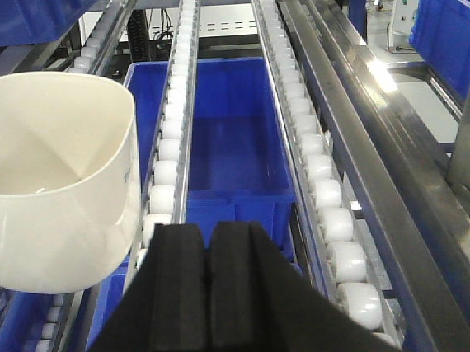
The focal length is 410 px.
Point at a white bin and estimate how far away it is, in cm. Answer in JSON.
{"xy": [33, 186], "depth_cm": 37.3}
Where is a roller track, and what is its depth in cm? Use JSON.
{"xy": [164, 162], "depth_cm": 41.4}
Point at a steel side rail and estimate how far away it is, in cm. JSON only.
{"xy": [372, 121], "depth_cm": 41.9}
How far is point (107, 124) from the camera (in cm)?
34.8
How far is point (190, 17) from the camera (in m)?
0.744
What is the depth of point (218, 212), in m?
0.694
